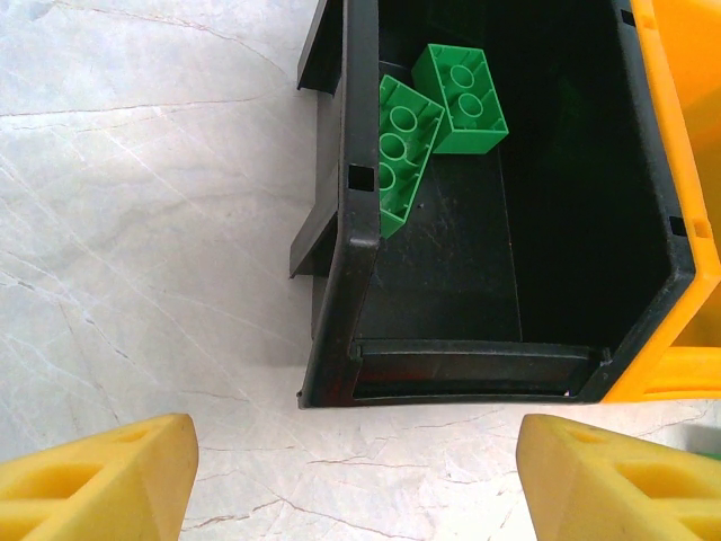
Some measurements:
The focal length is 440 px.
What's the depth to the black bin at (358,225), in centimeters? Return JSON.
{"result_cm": 11}

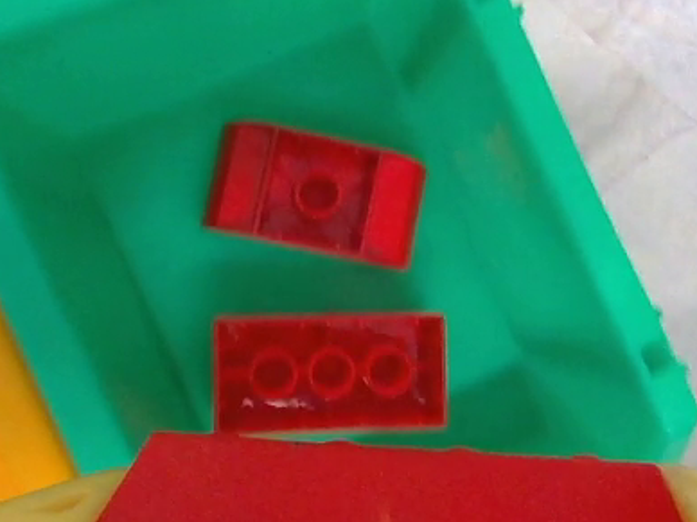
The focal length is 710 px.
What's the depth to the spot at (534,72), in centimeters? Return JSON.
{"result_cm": 15}

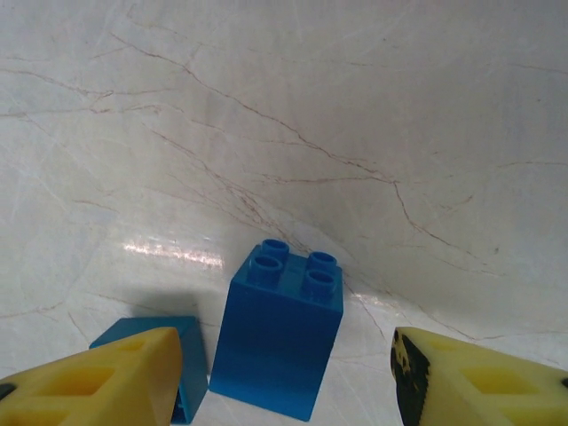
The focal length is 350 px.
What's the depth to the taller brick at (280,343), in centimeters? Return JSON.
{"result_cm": 10}

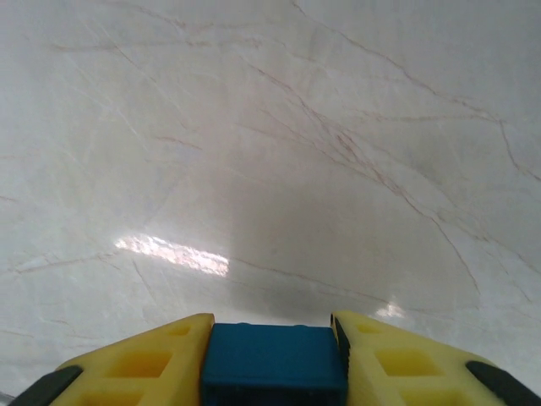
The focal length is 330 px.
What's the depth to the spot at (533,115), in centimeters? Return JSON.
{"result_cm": 10}

